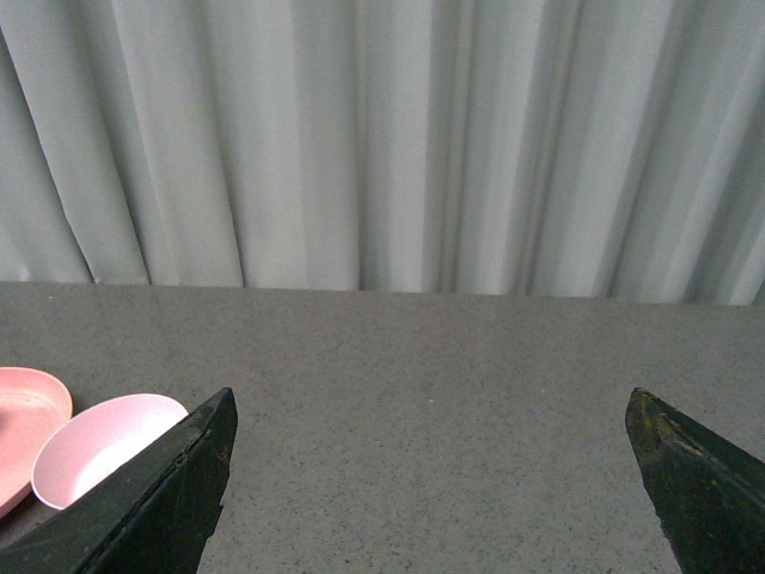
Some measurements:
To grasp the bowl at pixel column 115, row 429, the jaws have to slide left.
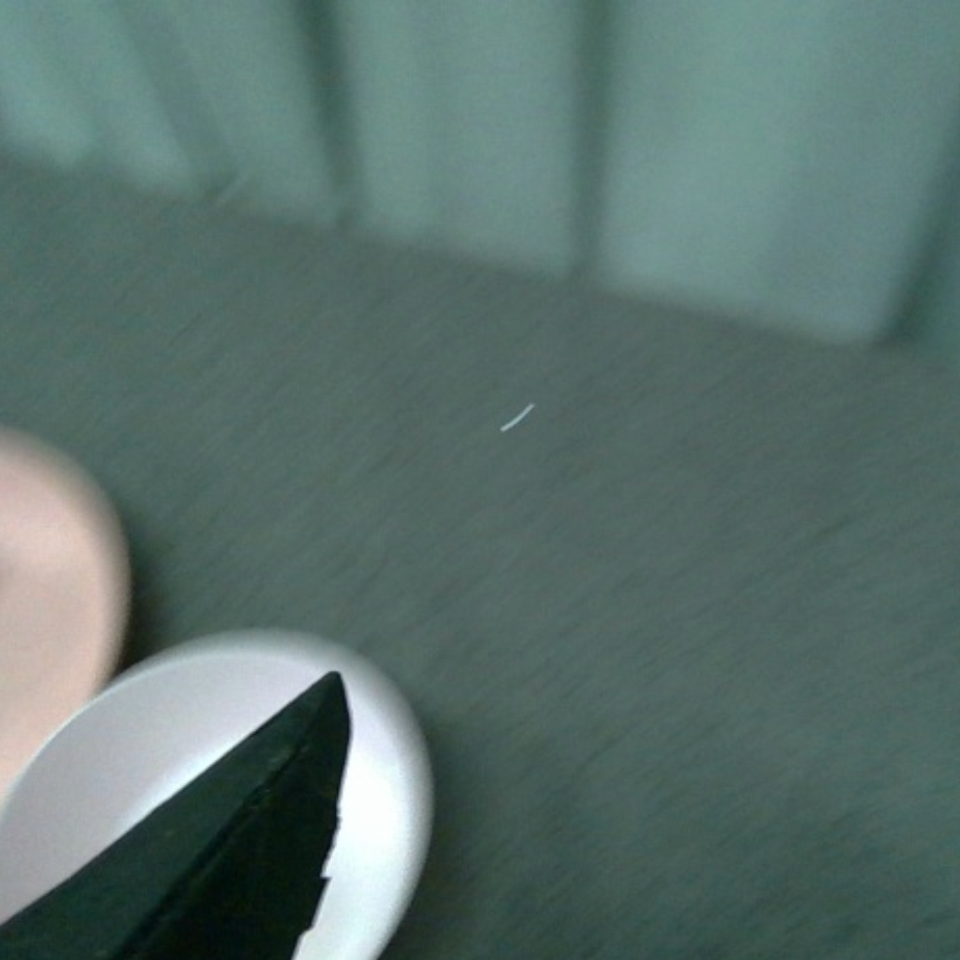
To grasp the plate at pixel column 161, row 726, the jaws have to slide left.
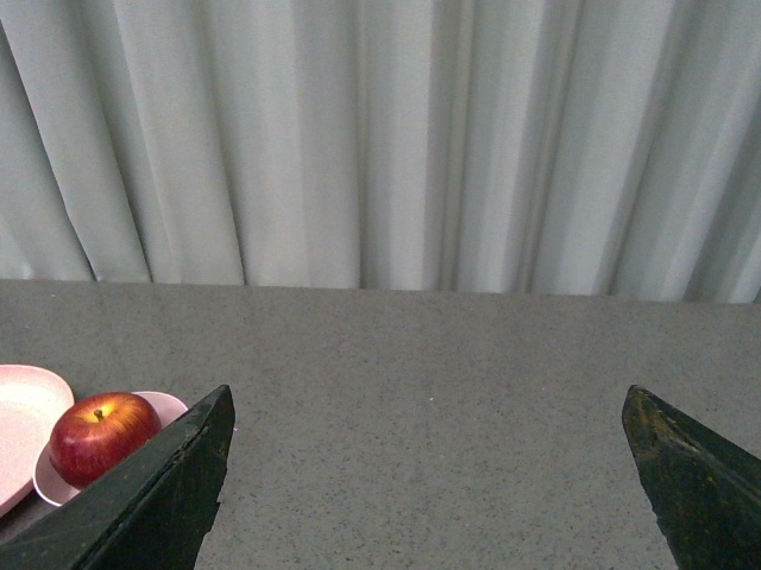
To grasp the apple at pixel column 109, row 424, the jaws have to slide left.
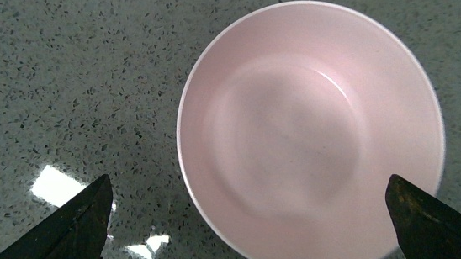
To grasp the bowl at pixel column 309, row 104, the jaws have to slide right.
